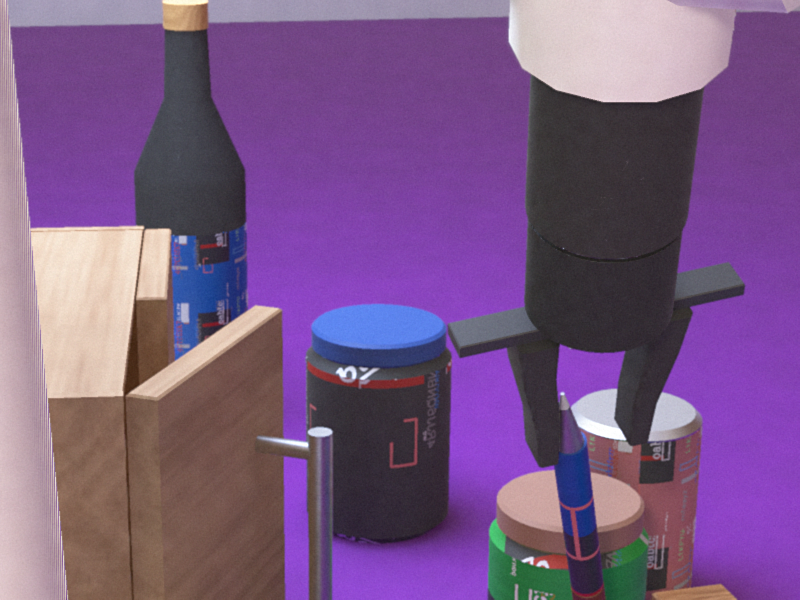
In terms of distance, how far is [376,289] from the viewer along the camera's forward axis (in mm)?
1503

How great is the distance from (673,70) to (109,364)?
28.1 centimetres

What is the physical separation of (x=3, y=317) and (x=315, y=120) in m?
2.01

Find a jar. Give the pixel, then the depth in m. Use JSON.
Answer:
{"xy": [541, 544], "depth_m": 0.789}

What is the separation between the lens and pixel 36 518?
10.28 inches

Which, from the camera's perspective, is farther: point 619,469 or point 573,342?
point 619,469

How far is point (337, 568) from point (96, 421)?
1.162ft

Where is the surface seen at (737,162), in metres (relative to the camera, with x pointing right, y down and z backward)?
(0.414, -0.169, -2.025)

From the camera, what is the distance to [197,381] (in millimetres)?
675

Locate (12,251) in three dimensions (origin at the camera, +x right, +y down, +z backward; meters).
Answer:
(-0.058, -0.007, -0.246)

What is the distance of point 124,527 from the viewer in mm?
660

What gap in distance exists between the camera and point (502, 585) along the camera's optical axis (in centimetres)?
80.8

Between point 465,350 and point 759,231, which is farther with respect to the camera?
point 759,231

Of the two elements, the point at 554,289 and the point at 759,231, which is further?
the point at 759,231

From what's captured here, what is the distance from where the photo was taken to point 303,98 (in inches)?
94.35

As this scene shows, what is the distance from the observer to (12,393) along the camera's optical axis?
25.0cm

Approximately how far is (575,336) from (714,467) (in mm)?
554

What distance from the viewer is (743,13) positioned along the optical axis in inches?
131.51
